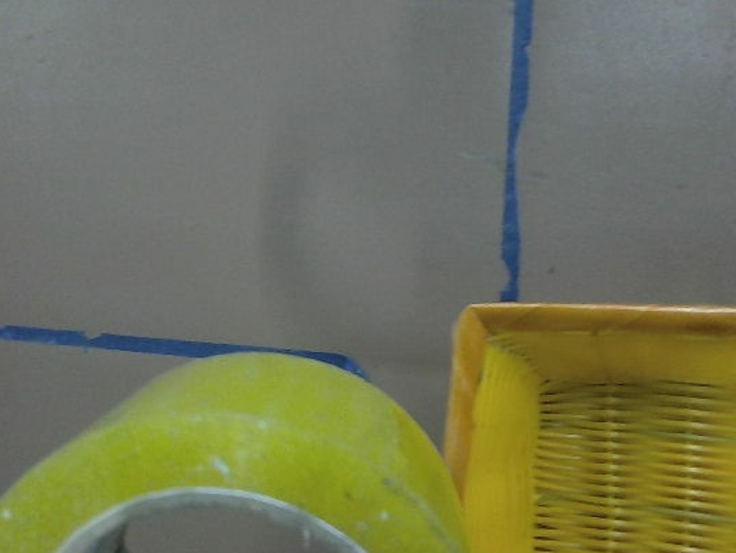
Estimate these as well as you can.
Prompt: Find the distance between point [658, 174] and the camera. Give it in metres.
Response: I'd estimate 0.316 metres.

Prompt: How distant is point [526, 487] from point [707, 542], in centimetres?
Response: Straight line: 8.4 centimetres.

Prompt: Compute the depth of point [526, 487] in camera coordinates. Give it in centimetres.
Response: The camera is 30.8 centimetres from point [526, 487].

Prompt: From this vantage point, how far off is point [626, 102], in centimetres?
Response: That's 32.2 centimetres.

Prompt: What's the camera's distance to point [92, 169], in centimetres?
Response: 42.7 centimetres.

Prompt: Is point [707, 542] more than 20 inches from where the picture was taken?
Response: No

